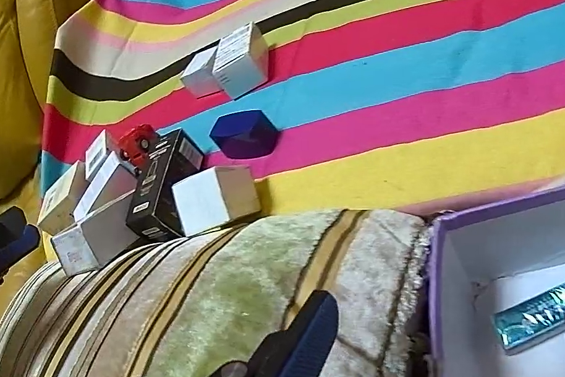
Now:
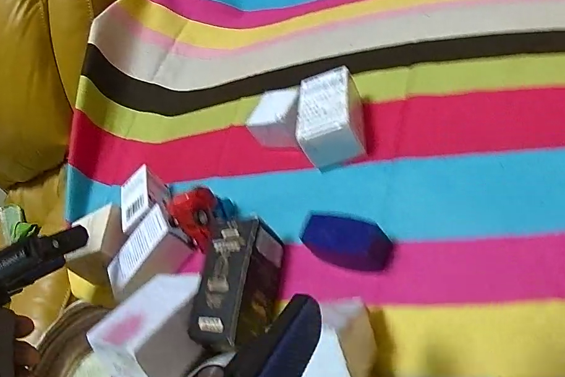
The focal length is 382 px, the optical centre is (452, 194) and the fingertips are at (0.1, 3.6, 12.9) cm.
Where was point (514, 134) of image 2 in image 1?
[379, 43]
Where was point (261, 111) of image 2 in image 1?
[191, 66]
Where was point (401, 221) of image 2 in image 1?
[287, 116]
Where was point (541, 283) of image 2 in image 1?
[386, 136]
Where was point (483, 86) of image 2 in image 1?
[360, 17]
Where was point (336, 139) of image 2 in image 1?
[242, 69]
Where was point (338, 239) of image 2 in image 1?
[233, 126]
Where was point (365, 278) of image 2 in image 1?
[258, 159]
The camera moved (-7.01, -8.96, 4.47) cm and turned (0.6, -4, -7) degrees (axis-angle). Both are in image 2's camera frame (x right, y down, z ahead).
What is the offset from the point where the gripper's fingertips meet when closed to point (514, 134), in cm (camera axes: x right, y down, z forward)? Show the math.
Match in image 1: (379, 43)
Lens distortion: too large to triangulate
Depth ≈ 26.6 cm
Right of the camera = (x − centre x) × depth / focal length = (514 − 452) × 26.6 / 382 = 4.3 cm
Down from the camera = (y − centre y) × depth / focal length = (134 − 194) × 26.6 / 382 = -4.2 cm
Offset = (right, down, depth) − fingertips = (4.3, -4.2, 26.6) − (0.1, 3.6, 12.9) = (4.2, -7.8, 13.7) cm
Would the fingertips close on that exact spot? no
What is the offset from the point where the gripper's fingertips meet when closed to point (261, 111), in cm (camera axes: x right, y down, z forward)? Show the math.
Match in image 1: (191, 66)
Lens distortion: too large to triangulate
Depth ≈ 28.4 cm
Right of the camera ≈ -15.8 cm
Down from the camera ≈ -6.9 cm
Offset = (right, down, depth) − fingertips = (-15.8, -6.9, 28.4) − (0.1, 3.6, 12.9) = (-15.9, -10.5, 15.5) cm
Would the fingertips close on that exact spot? no
